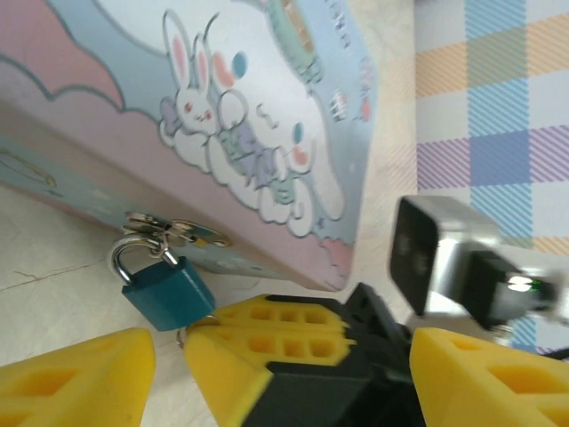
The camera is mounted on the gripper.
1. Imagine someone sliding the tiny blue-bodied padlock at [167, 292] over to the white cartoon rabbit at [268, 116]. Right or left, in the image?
right
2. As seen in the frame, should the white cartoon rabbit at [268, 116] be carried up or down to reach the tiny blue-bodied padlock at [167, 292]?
down
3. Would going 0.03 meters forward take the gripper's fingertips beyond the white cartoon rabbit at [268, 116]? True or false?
false
